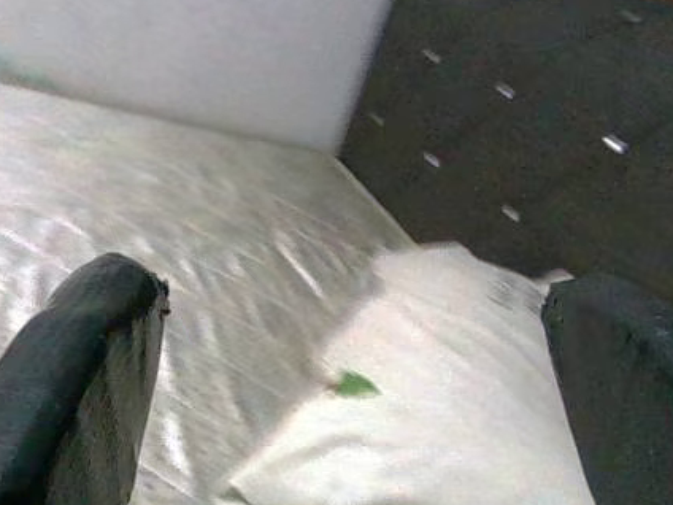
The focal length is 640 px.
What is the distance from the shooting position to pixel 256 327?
34.83 inches

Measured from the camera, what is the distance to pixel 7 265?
801 millimetres

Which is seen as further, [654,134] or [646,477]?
[654,134]

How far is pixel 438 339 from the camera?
67.7 centimetres

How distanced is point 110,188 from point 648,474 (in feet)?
3.71

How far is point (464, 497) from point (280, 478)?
0.15 metres

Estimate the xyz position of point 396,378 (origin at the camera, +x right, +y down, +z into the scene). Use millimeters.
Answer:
(56, 122, 623)

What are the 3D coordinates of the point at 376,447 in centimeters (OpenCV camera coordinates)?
(3.4, 16.8, 55.8)

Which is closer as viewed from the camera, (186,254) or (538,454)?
(538,454)

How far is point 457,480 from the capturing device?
1.782 ft

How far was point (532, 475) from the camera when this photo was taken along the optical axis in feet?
1.82

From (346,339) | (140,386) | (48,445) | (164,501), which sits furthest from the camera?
(346,339)

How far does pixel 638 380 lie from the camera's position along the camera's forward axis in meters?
0.08

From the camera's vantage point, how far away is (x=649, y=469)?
77mm

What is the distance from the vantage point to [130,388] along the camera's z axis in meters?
0.09

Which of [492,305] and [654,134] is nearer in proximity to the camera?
[492,305]

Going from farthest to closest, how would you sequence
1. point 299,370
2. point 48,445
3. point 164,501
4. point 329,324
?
point 329,324 → point 299,370 → point 164,501 → point 48,445

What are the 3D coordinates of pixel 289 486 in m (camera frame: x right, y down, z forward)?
(-0.041, 0.201, 0.550)

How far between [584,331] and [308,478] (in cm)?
49.5

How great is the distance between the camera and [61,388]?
0.210 feet

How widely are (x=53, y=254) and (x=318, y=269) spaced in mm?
438

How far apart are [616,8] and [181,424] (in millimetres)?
924
